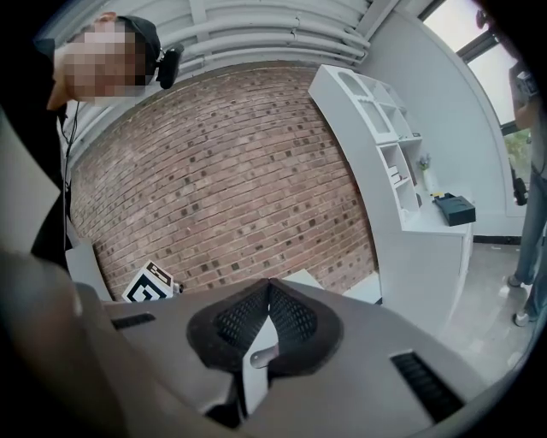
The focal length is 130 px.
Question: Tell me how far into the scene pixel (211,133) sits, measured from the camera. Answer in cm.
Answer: 72.1 cm.

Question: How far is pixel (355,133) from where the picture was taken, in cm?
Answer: 62.4 cm.

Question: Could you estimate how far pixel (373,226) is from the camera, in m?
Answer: 0.765 m.

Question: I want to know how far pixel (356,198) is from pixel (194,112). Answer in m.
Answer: 1.353 m.

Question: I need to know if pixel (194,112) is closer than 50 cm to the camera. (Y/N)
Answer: N.

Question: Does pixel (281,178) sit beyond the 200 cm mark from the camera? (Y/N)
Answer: N.

